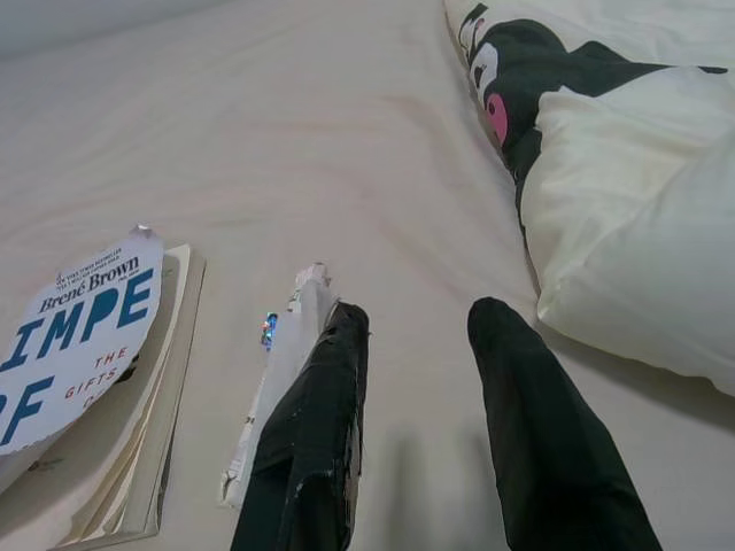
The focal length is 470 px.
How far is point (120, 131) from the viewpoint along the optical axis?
1.814 ft

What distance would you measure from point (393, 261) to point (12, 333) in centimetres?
29.7

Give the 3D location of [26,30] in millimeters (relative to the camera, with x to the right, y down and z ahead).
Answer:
(-654, -467, 878)

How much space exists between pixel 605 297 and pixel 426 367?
0.094m

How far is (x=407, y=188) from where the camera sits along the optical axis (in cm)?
35.0

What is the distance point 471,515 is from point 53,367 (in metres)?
0.273

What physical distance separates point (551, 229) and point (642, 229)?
4.8 centimetres

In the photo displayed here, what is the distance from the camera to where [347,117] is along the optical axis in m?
0.442

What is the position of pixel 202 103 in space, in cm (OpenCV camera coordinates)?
(-20.1, -20.4, 54.7)

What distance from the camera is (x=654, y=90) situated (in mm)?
281

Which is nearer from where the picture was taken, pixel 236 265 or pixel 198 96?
pixel 236 265

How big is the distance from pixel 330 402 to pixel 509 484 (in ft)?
0.103

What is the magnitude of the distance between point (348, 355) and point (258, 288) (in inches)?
9.69

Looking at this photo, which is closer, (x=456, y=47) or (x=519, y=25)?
(x=519, y=25)

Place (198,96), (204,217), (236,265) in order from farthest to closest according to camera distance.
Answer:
1. (198,96)
2. (204,217)
3. (236,265)

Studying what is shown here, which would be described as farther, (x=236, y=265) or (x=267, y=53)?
(x=267, y=53)

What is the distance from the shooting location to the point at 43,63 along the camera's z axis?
2.771 ft

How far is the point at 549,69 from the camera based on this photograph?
1.046ft

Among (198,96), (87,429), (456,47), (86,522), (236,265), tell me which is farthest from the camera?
(198,96)

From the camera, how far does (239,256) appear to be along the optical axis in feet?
1.137

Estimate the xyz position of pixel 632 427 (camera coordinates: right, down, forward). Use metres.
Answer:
(0.108, 0.063, 0.196)

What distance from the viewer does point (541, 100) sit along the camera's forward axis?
0.297 m

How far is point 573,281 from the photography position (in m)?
0.220
